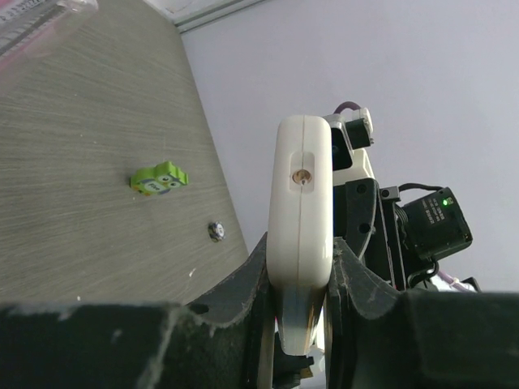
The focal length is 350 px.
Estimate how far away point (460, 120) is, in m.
0.829
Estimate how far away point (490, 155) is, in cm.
82.6
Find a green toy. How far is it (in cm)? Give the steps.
Location: (160, 178)
Endpoints: (131, 187), (183, 172)
Size in the image = √((183 − 131)² + (187 − 172)²) = 54 px
Physical size ≈ 7.6 cm
Distance from the camera = focal length × physical size / size in the image = 350 × 7.6 / 54 = 49.3 cm
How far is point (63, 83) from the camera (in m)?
0.433
